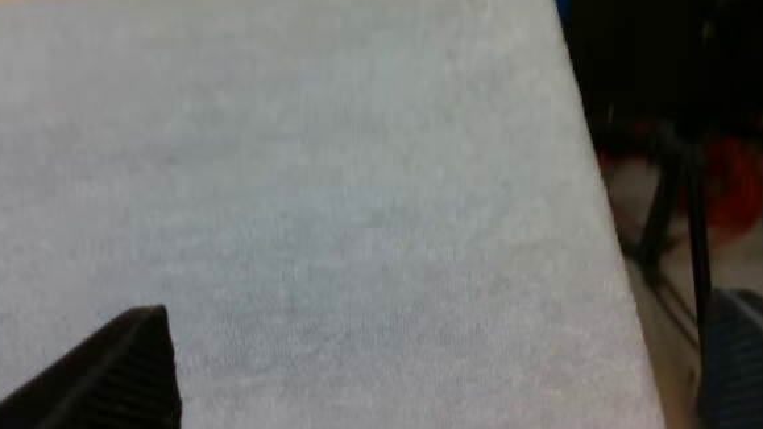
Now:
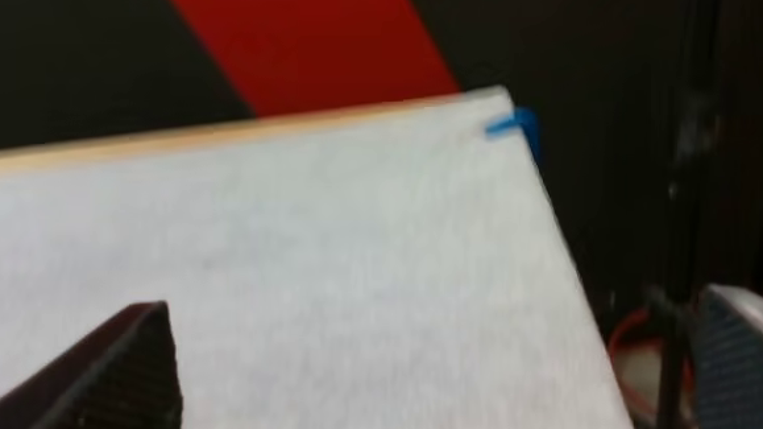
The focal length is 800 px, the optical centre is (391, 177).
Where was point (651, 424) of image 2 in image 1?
[634, 241]
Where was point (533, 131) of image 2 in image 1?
out of view
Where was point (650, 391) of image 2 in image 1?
[638, 205]
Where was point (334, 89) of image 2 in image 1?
out of view
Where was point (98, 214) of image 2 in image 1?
[40, 76]
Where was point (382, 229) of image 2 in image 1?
[382, 120]
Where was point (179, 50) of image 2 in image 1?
out of view
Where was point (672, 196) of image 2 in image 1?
[704, 38]
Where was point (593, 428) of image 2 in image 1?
[617, 408]
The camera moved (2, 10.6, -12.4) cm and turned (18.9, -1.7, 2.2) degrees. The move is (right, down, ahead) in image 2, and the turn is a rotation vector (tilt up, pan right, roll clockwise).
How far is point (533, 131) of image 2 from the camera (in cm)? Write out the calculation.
In image 1: out of view, so can't triangulate
Estimated depth ≈ 81.6 cm
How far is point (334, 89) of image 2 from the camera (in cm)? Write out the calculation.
In image 1: out of view, so can't triangulate
Estimated depth ≈ 117.8 cm
